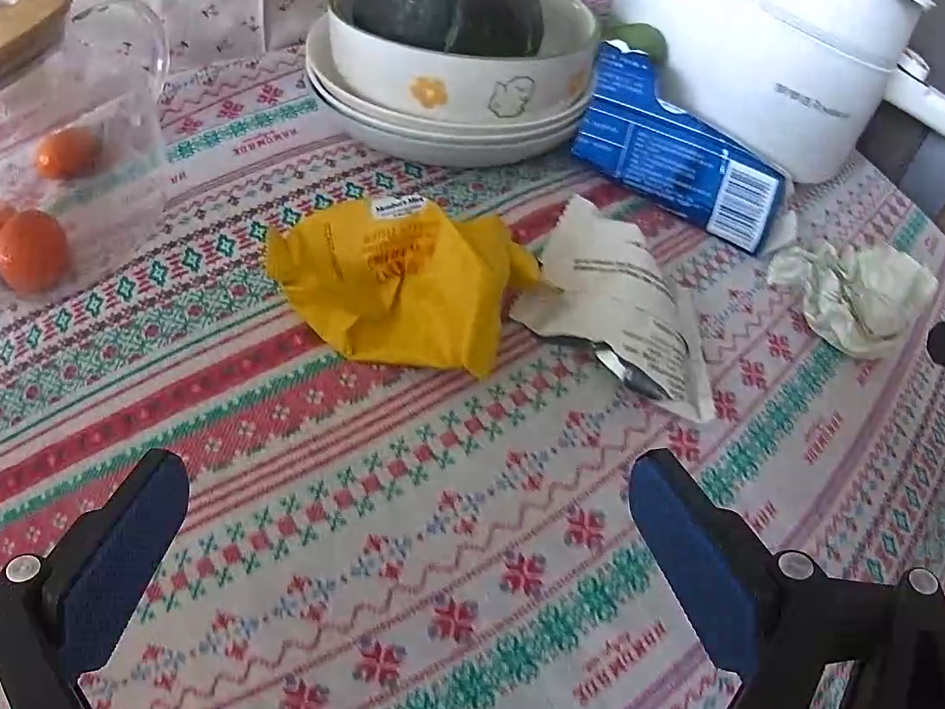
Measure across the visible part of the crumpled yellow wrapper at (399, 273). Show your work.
Physical size ≈ 6.4 cm
Opposite edges: (387, 365), (410, 198)
Size in pixels = √((410 - 387)² + (365 - 198)²) = 169 px
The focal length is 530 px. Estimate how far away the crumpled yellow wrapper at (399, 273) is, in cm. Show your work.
Distance = focal length × physical size / size in pixels = 530 × 6.4 / 169 = 20.1 cm
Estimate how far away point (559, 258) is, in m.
0.224
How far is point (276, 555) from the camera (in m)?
0.159
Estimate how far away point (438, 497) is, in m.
0.174
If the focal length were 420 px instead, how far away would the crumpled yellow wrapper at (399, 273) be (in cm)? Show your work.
Distance = focal length × physical size / size in pixels = 420 × 6.4 / 169 = 15.9 cm
